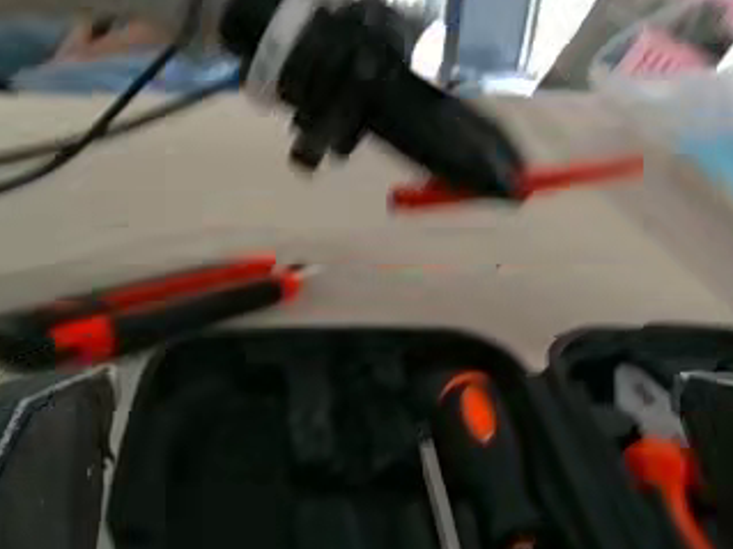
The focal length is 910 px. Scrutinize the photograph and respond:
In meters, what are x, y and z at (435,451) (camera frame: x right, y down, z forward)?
(0.023, 0.060, 0.306)

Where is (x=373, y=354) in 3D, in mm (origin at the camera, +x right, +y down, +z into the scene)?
(2, 31, 345)

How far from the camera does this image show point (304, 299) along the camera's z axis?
423 millimetres

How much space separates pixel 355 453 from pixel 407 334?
0.06m

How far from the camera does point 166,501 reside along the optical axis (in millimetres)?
269

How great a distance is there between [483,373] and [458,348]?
0.050 feet

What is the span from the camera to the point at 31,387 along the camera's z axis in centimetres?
8.3

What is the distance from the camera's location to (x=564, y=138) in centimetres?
64.3

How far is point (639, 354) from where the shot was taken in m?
0.36

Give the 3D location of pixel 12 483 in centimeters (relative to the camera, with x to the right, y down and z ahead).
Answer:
(-2.7, 1.6, 6.8)

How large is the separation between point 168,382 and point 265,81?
0.384ft

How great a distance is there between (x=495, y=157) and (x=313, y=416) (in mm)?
126

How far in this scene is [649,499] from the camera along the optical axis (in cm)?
28.1

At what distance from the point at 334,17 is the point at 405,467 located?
0.537 feet

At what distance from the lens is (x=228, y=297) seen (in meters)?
0.39

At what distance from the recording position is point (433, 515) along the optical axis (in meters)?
0.28

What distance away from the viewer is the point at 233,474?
30.0 centimetres

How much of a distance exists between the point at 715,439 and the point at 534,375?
243mm
